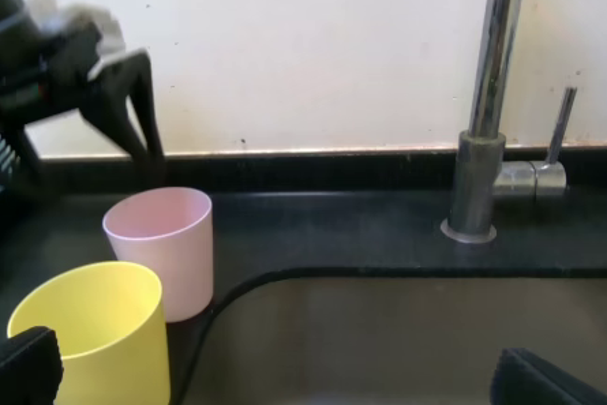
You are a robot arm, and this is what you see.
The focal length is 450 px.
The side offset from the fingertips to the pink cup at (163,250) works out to 8 centimetres left.
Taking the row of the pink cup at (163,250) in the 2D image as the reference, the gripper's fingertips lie below it.
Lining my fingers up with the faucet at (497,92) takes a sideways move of 17 centimetres right.
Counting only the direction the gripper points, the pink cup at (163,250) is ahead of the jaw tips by 17 centimetres.
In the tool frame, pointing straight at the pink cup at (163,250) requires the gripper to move down.
